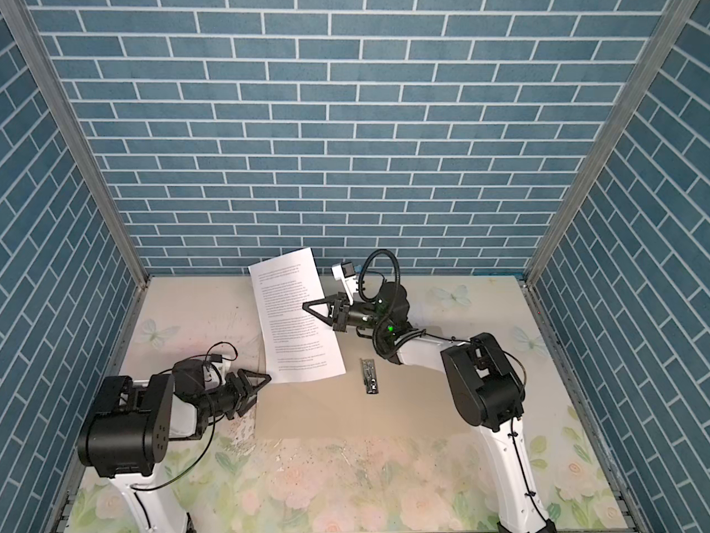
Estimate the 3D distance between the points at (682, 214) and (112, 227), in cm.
129.0
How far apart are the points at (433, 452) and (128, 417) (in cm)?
64.2
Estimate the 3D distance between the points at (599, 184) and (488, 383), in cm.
68.9
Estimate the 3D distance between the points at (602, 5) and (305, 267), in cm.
73.9
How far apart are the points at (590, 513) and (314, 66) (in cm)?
106.0
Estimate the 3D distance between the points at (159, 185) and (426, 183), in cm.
67.9
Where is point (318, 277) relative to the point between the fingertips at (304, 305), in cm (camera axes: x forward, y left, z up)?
-1.9, -3.1, 6.1
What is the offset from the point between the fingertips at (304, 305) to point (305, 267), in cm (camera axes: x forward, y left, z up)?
-1.8, -0.4, 8.4
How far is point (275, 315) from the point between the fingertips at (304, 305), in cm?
9.0
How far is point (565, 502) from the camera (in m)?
0.84
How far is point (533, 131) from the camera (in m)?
0.94
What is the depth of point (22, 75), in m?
0.79
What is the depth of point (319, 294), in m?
0.91
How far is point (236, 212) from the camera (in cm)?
110.5
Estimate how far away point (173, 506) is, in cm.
63.7
